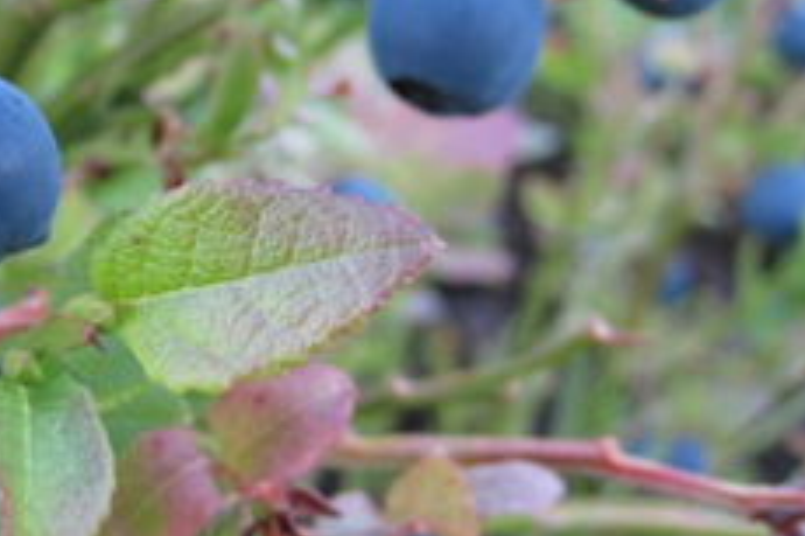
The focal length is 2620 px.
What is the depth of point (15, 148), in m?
0.098
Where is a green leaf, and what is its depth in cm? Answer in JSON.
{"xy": [250, 278], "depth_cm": 9.8}
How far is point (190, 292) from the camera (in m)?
0.099
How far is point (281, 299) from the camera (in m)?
0.097
